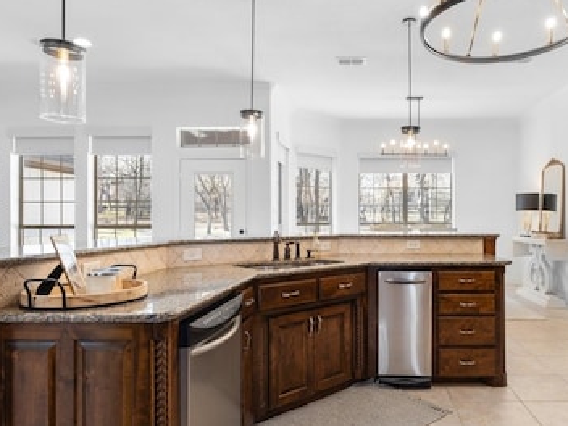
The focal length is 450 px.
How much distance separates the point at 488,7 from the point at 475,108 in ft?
12.1

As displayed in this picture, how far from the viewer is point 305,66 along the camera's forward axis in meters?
5.55

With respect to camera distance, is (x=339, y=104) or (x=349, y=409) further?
(x=339, y=104)

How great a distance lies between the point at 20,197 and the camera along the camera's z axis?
683cm

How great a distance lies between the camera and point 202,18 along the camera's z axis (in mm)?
4351

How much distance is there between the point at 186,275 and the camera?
110 inches

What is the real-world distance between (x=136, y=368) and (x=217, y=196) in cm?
470

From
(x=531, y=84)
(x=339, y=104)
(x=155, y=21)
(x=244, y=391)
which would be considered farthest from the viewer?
(x=339, y=104)

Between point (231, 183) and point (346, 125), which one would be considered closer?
point (231, 183)

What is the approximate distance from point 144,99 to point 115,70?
1.86 ft

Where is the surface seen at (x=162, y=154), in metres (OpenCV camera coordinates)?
(-1.54, -0.76, 6.35)

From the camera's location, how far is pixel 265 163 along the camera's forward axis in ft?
20.0

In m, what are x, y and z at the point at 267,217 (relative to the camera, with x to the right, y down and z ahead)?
(-0.18, 0.06, 6.03)

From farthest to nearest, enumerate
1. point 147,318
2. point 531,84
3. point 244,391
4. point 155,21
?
point 531,84
point 155,21
point 244,391
point 147,318

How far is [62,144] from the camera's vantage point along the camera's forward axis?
6.66 m

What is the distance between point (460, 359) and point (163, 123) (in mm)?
4849

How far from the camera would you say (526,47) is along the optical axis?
15.0ft

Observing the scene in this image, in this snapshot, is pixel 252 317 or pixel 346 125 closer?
pixel 252 317

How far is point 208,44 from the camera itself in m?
4.95

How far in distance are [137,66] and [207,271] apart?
3.74 meters

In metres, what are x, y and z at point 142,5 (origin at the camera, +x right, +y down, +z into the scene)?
(-1.15, -1.75, 4.19)

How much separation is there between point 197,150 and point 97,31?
1.86m

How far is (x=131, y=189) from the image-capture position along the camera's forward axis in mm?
6559
